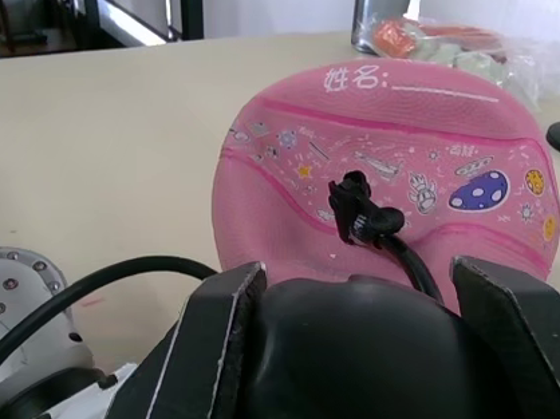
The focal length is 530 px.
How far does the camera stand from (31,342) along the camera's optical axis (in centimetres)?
19.3

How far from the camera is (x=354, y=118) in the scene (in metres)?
0.267

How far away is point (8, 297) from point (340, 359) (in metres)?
0.190

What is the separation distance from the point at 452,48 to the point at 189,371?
0.676 m

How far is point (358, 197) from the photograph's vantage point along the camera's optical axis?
22.3cm

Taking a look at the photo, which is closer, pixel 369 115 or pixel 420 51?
pixel 369 115

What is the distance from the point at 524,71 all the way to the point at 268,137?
1.496 ft

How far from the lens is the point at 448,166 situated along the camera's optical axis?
243 millimetres

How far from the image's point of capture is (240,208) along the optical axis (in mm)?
262

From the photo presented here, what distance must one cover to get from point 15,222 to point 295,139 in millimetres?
230

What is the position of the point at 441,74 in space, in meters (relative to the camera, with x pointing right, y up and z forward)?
(0.078, 0.065, 0.254)

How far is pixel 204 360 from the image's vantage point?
0.063 meters

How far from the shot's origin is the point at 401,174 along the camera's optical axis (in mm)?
252

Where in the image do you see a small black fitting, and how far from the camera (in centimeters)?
[351,208], 22.4 centimeters

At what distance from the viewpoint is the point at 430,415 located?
0.199 ft

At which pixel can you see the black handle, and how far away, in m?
[348, 383], 0.063 m

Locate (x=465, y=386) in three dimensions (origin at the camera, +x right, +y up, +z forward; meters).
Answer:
(0.024, -0.023, 0.064)

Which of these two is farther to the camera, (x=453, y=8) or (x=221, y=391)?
(x=453, y=8)

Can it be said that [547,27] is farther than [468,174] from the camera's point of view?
Yes
